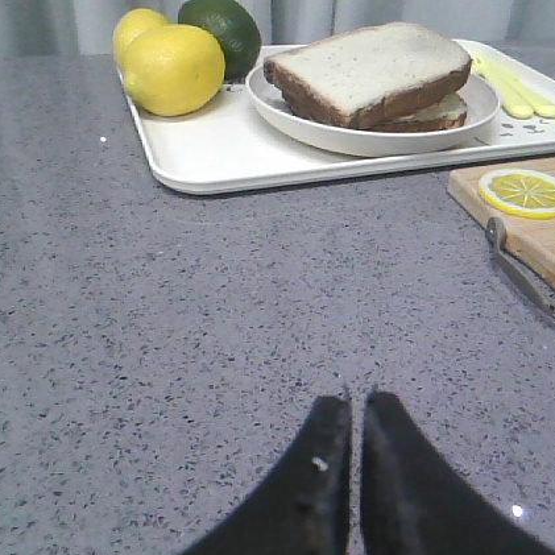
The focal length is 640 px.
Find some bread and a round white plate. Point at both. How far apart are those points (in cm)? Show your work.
Bread: at (367, 77), depth: about 47.3 cm
Round white plate: at (483, 103), depth: about 53.6 cm
Gap in the image plane: about 9.7 cm
Depth gap = 53.6 - 47.3 = 6.3 cm
Distance = sqrt(gap in the image plane^2 + depth gap^2) = sqrt(9.7^2 + 6.3^2) = 11.6 cm
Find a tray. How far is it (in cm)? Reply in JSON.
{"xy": [219, 149], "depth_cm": 46.3}
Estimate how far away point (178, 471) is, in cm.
23.8
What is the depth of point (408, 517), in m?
0.077
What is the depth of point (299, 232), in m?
0.378
